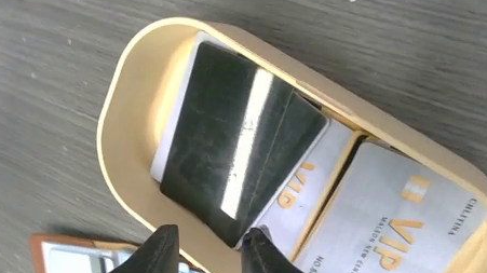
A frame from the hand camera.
1. Compute the lateral displacement of the grey card located at column 396, row 233 from the center of the fingertips.
78 mm to the right
2. Does the glossy black card located at column 234, row 147 lie left or right of the jaws?
Right
3. What's the fingertip-to-target distance if the target is the tray located at column 120, row 126?
About 113 mm
